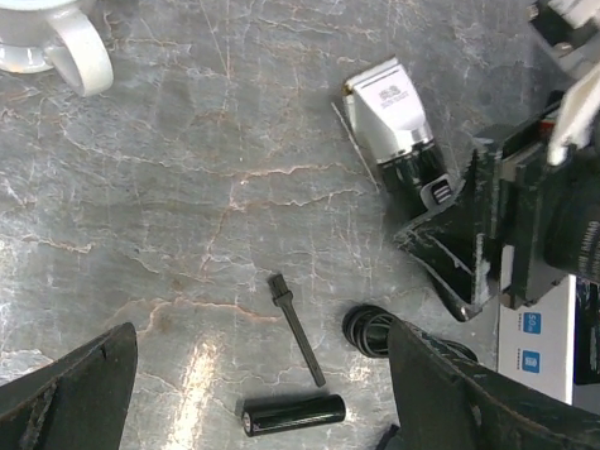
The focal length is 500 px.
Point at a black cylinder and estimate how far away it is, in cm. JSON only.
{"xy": [287, 416], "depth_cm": 30.8}
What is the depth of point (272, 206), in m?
0.317
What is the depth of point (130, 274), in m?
0.282
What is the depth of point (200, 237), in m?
0.298
